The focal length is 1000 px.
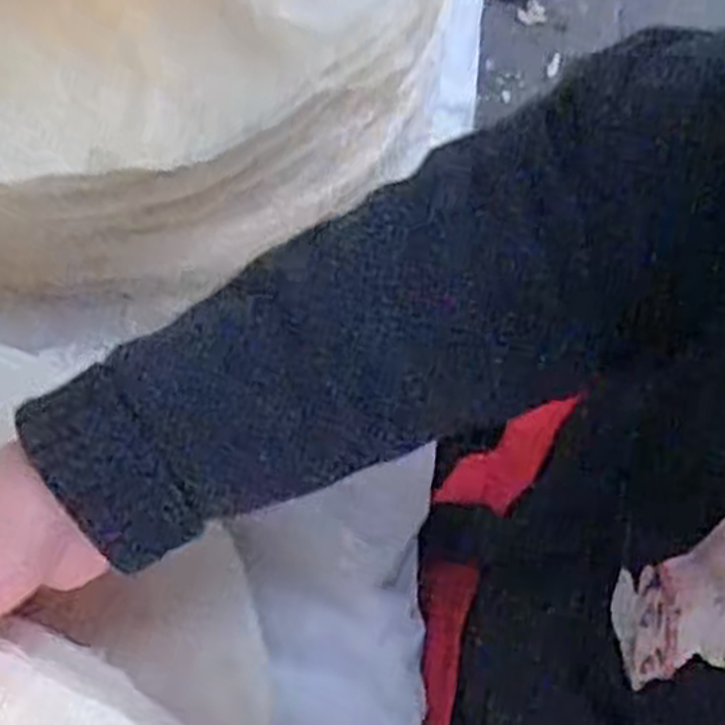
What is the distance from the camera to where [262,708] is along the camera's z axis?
0.412 meters

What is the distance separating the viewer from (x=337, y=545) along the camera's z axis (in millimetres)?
444

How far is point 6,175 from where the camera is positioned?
1.346ft

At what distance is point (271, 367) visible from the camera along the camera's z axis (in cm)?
36.1

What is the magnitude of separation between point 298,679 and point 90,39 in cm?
29.6

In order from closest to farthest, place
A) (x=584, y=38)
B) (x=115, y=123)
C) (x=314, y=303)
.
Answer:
(x=314, y=303), (x=115, y=123), (x=584, y=38)

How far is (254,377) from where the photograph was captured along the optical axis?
0.361 metres

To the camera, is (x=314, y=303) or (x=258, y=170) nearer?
(x=314, y=303)

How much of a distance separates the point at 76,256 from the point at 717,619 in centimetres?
33.1

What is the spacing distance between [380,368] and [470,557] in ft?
0.382

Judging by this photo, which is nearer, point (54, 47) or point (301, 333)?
point (301, 333)

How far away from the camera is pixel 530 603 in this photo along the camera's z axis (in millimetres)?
399

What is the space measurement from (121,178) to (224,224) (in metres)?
0.067

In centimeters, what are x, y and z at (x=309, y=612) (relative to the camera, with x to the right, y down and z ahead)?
(-2.4, 10.7, 43.1)

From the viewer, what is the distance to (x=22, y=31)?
44.2 centimetres

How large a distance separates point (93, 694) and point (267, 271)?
159mm

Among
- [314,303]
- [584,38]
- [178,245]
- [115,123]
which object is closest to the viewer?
[314,303]

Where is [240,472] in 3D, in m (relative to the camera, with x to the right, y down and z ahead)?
(-0.046, 0.040, 0.367)

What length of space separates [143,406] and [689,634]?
0.194 metres

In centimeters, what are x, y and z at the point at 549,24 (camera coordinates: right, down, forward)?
(31.1, -57.0, 169.6)

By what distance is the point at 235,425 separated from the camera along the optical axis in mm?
363

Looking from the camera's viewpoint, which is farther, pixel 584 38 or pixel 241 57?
pixel 584 38

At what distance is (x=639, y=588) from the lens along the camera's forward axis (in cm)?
26.7
